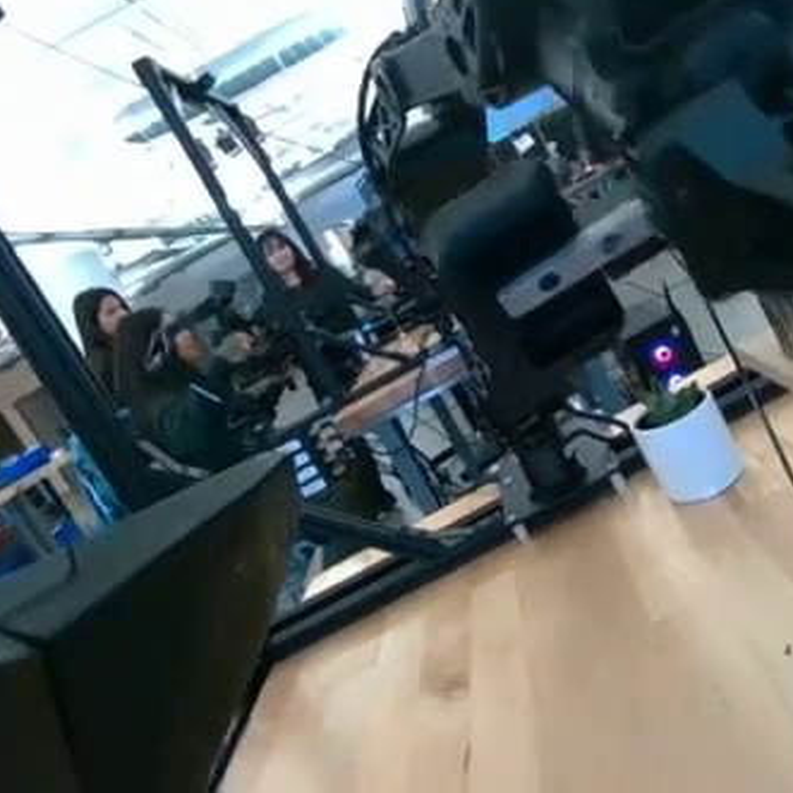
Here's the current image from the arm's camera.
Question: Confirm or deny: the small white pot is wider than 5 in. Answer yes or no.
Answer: no

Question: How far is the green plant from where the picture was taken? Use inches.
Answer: 26.3

